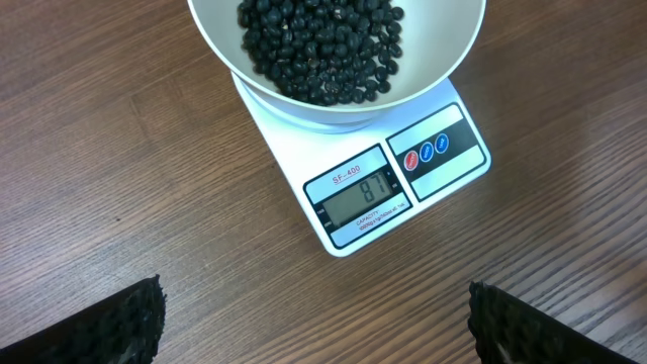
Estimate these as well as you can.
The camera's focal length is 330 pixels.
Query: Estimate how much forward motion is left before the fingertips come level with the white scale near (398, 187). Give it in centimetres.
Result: 15.3 centimetres.
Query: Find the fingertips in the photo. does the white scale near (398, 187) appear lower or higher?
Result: Higher.
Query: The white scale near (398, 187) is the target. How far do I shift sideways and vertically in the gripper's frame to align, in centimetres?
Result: 5.7 centimetres to the right, 4.1 centimetres down.
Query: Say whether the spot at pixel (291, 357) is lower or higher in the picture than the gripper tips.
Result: Lower.
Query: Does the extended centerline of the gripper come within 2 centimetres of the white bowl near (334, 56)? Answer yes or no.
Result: No.
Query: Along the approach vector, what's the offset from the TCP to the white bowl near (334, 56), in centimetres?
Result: 16.8 centimetres.
